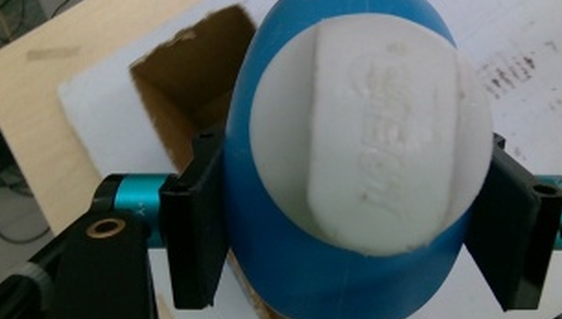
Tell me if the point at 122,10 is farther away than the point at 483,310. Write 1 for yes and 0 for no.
1
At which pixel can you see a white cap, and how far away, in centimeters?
387,148, 6 cm
